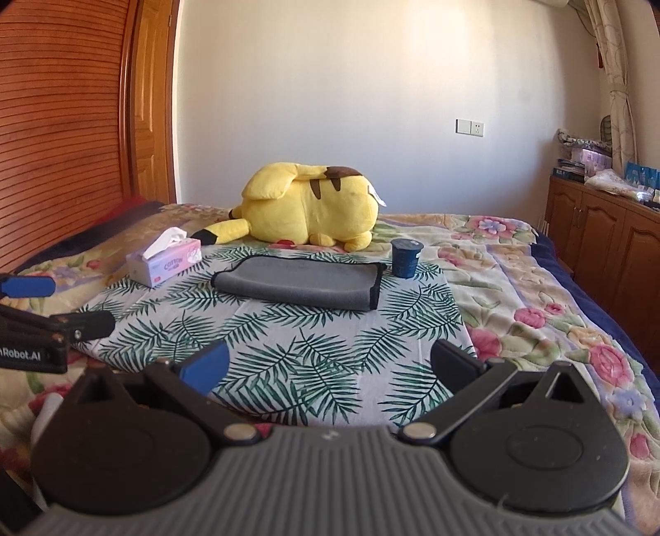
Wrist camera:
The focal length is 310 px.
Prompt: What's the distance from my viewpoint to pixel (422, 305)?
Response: That's 1.7 ft.

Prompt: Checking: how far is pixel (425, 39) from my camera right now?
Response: The depth is 4.3 ft.

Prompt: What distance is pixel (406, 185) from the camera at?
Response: The camera is 5.6 ft from pixel (406, 185).

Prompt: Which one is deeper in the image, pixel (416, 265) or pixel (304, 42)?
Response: Pixel (304, 42) is deeper.

